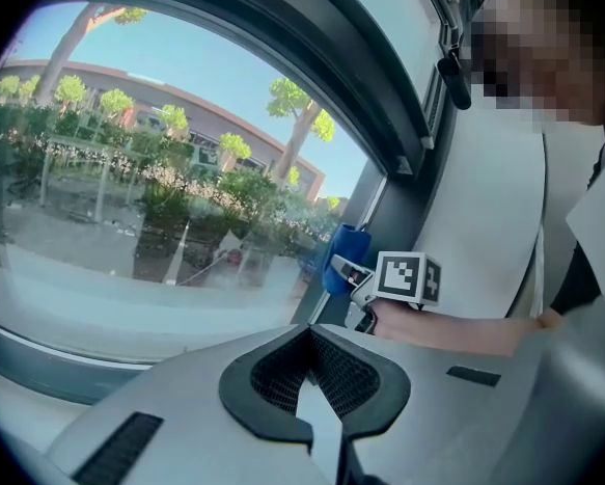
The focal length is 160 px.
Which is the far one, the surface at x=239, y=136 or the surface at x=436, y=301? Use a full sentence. Of the surface at x=239, y=136 and the surface at x=436, y=301, the one sitting further away is the surface at x=239, y=136.
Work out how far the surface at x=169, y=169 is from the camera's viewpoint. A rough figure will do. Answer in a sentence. The distance from the camera to the surface at x=169, y=169 comes out to 170mm.
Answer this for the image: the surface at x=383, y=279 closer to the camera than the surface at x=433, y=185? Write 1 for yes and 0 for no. 1
